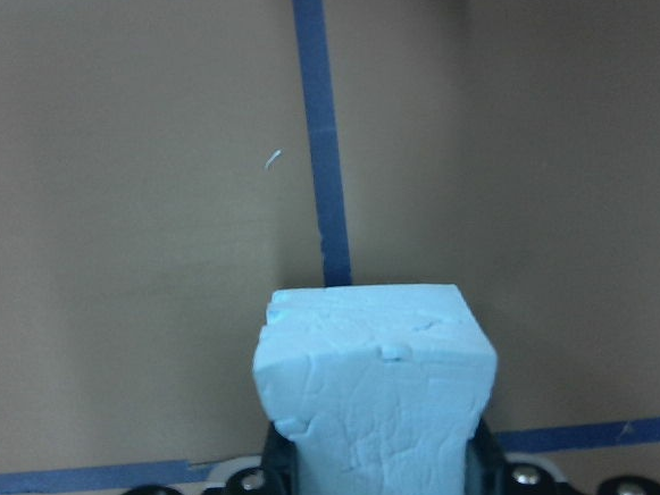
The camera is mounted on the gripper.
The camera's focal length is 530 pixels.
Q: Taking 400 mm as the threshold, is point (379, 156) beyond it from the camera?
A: No
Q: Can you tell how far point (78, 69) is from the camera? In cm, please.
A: 18.0 cm
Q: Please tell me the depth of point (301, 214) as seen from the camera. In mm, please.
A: 186 mm
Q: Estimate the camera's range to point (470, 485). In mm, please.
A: 135 mm
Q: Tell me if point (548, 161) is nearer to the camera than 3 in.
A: No
